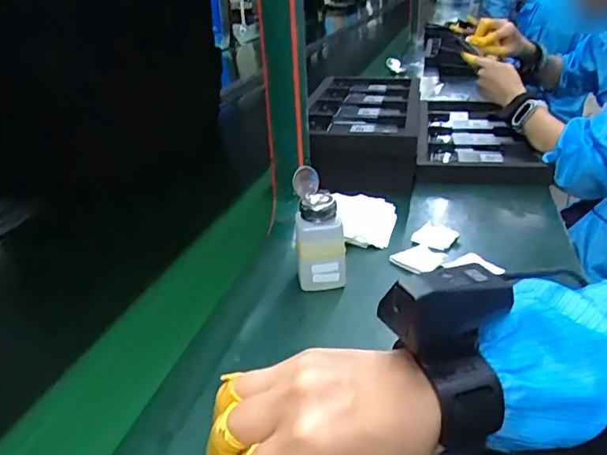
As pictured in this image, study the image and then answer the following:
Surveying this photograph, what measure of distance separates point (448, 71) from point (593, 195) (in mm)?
895

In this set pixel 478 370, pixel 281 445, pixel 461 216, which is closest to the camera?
pixel 281 445

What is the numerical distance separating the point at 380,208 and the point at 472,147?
0.298 metres

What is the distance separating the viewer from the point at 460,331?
0.269 meters

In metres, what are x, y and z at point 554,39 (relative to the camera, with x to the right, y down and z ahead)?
(0.671, -0.501, 1.382)

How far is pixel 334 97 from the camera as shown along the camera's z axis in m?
1.085

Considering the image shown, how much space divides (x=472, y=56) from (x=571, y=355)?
0.787 meters

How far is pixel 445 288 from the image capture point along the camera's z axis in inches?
10.07

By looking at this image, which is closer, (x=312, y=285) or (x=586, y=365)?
(x=586, y=365)

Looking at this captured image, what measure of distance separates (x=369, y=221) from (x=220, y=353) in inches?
13.26

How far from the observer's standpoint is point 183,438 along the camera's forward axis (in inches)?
16.16

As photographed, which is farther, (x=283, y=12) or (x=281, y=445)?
(x=283, y=12)

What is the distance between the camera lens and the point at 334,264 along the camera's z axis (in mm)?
573

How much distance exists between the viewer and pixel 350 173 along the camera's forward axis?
823 mm

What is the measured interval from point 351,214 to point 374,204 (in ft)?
0.132

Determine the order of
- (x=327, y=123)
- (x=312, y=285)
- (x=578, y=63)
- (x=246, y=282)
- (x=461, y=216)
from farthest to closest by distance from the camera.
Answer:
(x=578, y=63), (x=327, y=123), (x=461, y=216), (x=246, y=282), (x=312, y=285)

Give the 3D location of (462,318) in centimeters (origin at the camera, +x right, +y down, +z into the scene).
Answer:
(8.1, 4.7, 26.6)

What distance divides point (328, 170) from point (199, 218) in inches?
16.95

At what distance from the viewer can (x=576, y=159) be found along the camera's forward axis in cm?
76.2

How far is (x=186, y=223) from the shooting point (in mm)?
1142

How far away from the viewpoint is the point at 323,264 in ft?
1.881

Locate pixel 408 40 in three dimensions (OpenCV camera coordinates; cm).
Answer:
(43.0, -76.7, 213.9)

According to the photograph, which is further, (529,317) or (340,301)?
(340,301)
